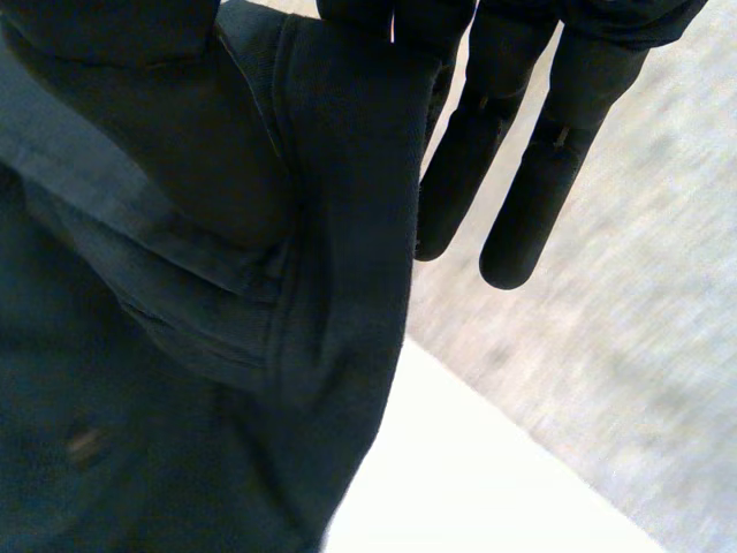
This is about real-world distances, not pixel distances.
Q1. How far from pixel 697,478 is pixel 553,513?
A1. 0.211 meters.

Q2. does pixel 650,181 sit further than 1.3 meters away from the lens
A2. No.

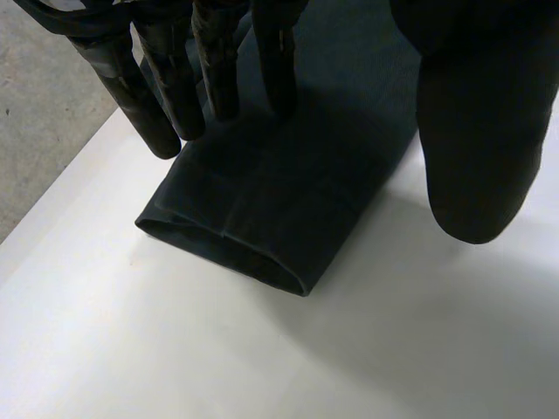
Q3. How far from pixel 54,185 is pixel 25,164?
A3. 0.053 meters.

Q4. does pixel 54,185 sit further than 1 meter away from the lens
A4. No.

